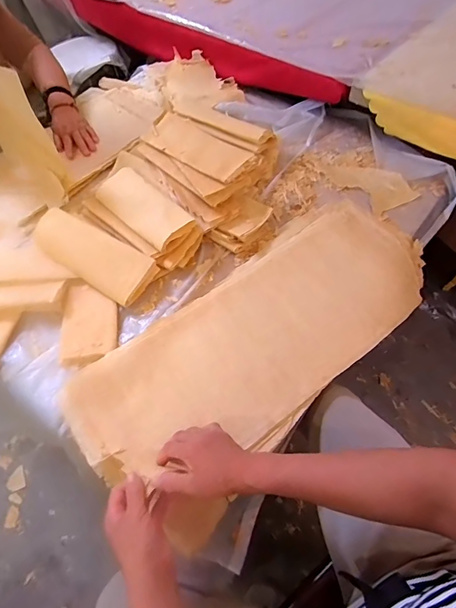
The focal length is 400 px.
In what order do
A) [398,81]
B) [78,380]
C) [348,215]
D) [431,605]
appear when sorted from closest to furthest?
[431,605] < [78,380] < [348,215] < [398,81]

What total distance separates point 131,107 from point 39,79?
28.1 cm

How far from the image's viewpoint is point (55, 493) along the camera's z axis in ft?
3.439

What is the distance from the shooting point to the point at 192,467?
0.505 metres

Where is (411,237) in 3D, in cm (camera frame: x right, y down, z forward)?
(37.9, -13.7, 82.4)

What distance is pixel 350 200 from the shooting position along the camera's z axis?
2.941 ft

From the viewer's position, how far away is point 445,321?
1.210 meters

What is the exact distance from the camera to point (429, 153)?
35.01 inches

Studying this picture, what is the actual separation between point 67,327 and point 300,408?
0.447 metres

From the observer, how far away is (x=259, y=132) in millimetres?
938

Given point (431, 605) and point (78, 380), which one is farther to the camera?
point (78, 380)

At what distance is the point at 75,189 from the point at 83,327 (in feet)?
1.352

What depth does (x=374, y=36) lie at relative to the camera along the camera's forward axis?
1.086 meters

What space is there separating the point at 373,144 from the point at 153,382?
77.2 cm

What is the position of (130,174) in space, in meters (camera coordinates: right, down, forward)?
(-0.228, -0.303, 0.930)

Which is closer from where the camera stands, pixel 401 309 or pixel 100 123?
pixel 401 309

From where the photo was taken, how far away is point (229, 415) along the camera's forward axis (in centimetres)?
63.7

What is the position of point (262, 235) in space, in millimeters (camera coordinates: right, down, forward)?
(74, -147, 854)

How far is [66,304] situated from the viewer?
2.553 feet

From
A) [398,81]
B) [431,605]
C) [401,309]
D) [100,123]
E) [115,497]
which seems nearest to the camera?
[431,605]

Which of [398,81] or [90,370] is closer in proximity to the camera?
[90,370]

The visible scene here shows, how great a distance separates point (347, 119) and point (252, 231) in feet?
1.549

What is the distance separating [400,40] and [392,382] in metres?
0.908
